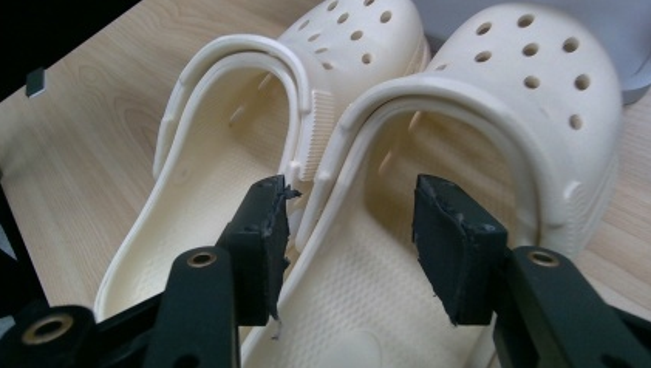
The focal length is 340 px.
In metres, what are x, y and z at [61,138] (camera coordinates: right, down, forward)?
(-0.253, -0.044, 0.318)

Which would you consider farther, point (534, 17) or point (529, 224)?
point (534, 17)

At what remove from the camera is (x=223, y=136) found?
212 mm

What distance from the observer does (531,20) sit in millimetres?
166

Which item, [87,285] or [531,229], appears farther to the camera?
[87,285]

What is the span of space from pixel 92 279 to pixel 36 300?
0.06m

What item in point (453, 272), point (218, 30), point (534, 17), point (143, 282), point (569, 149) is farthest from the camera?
point (218, 30)

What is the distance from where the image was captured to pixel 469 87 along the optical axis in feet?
0.31

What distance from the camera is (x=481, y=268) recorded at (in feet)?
0.24

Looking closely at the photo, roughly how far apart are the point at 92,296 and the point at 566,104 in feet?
0.95

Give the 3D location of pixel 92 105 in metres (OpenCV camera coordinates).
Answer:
(-0.234, -0.078, 0.333)

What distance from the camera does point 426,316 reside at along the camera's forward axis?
0.539 feet

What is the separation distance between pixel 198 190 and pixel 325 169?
4.31 inches

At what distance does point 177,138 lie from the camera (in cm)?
17.7

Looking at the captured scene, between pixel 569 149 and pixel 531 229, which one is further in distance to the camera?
pixel 569 149

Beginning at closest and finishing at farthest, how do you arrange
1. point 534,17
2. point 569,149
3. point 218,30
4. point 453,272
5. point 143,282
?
point 453,272
point 569,149
point 534,17
point 143,282
point 218,30

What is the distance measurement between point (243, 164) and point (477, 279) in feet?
0.58

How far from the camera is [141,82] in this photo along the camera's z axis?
13.09 inches

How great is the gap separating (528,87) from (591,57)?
0.097 feet

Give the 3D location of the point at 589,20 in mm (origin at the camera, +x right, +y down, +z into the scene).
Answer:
(177, -109, 224)

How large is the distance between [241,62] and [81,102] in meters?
0.29

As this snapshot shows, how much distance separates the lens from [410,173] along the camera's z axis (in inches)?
8.15

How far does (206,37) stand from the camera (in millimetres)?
346
